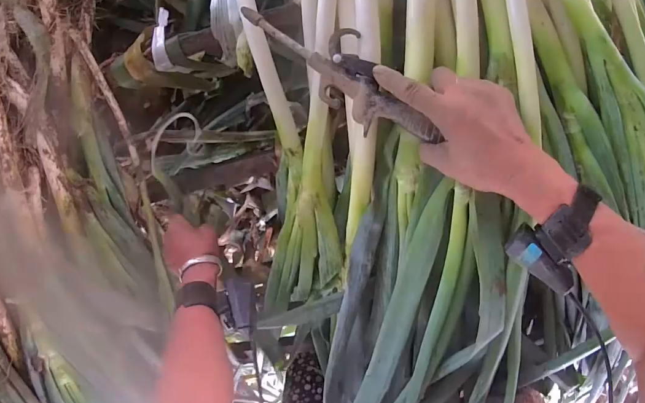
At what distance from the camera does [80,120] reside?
403mm

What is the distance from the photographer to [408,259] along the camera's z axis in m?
0.377

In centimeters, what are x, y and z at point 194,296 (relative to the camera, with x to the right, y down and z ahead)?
(-14.0, 10.2, 38.7)

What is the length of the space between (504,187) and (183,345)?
296mm

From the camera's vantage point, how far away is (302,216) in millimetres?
440

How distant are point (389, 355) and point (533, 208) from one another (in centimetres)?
22.8

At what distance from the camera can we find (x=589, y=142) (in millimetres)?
305

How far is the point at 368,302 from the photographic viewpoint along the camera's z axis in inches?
18.31

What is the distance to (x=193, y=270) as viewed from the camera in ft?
1.406

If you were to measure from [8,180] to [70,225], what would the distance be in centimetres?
10.2

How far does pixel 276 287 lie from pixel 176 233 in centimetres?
15.7

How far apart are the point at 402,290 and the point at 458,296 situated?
0.197ft

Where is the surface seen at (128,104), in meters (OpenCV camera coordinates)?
(-0.412, -0.230, 0.738)

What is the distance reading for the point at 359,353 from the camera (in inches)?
19.56

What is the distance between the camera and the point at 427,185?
37.1 cm

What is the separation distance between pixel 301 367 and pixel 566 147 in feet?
1.890

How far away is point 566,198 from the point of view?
24.6 cm

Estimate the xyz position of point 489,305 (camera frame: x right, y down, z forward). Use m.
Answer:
(0.165, 0.094, 0.335)
